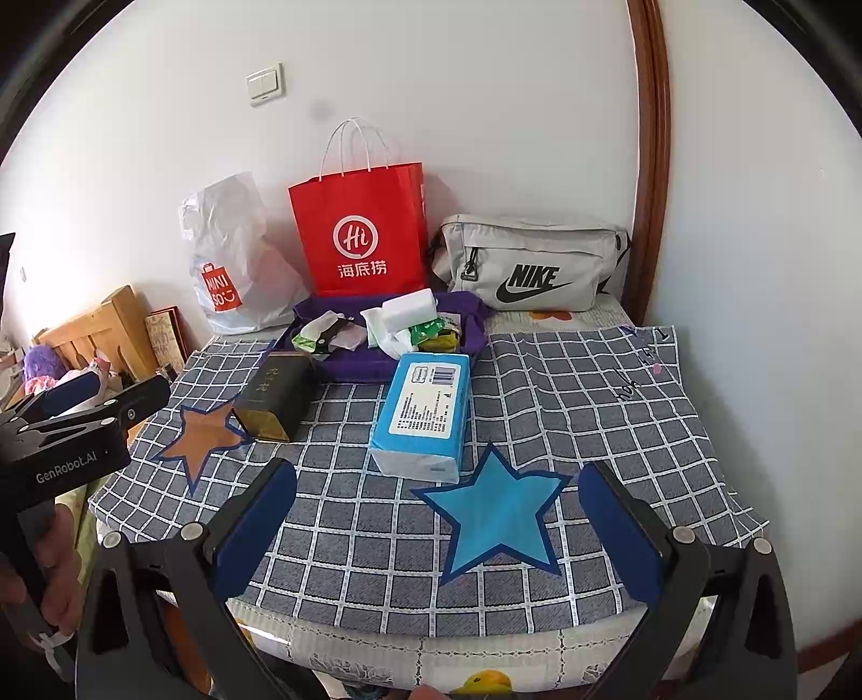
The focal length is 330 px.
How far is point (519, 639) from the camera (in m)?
0.210
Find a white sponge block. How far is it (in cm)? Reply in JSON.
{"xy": [417, 307], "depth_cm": 48.6}
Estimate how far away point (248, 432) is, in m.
0.409
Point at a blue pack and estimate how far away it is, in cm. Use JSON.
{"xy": [417, 438], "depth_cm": 33.2}
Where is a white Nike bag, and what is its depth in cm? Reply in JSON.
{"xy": [519, 266], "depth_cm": 56.3}
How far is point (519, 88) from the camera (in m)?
0.469
